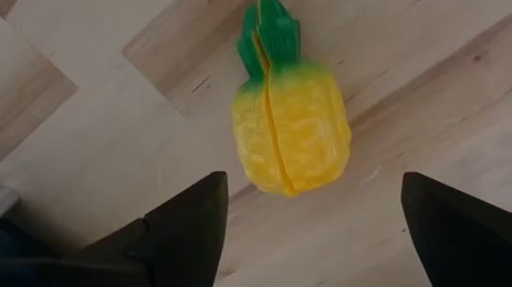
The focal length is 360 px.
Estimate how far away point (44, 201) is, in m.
0.198
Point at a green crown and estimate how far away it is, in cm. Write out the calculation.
Position in the image: (277, 35)
Opposite edges: (238, 49), (296, 20)
Apparent size = √((296 - 238)² + (49 - 20)²) = 65 px
Physical size ≈ 2.5 cm
Distance = focal length · physical size / apparent size = 360 · 2.5 / 65 = 13.8 cm
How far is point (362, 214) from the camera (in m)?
0.205
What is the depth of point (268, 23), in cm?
13.4
